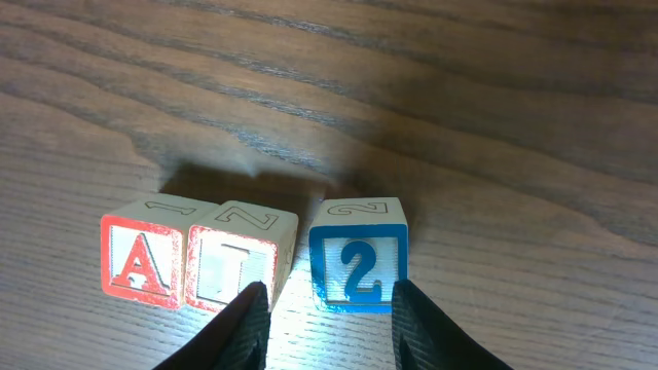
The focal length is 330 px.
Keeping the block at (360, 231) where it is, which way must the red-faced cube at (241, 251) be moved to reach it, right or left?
right
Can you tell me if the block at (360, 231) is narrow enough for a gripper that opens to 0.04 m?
yes
